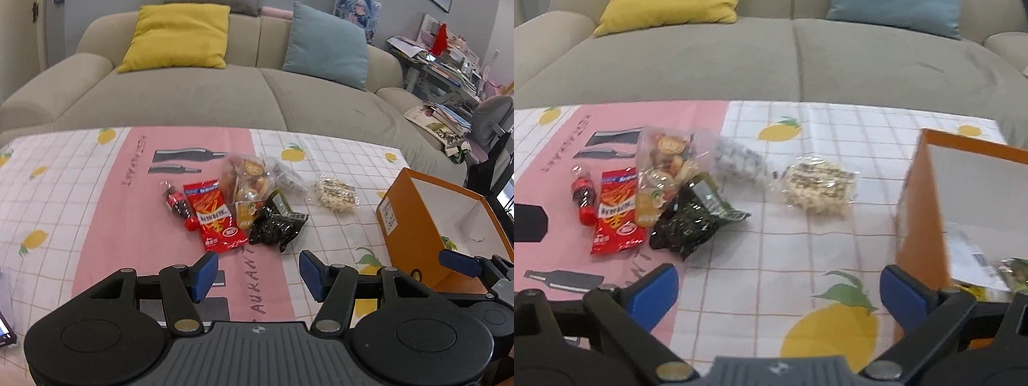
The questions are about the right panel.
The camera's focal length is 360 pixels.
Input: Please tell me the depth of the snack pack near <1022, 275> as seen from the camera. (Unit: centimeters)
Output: 28.6 centimeters.
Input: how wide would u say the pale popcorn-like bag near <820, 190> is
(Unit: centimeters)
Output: 8.4 centimeters.
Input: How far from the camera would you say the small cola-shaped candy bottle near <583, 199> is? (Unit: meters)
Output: 0.364 meters.
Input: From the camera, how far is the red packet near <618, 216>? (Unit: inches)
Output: 14.2 inches.
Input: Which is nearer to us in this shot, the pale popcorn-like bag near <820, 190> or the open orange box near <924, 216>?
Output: The open orange box.
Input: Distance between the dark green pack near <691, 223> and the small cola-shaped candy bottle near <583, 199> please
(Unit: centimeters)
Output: 14.3 centimeters.
